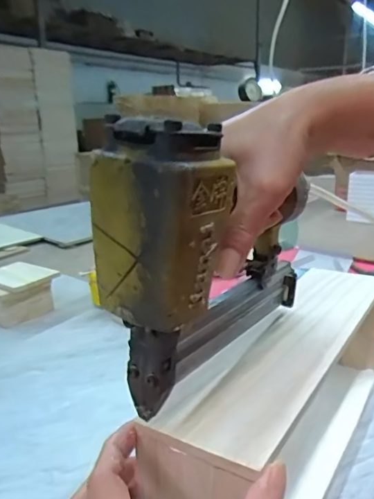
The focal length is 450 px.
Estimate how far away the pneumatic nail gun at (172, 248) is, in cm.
29.8
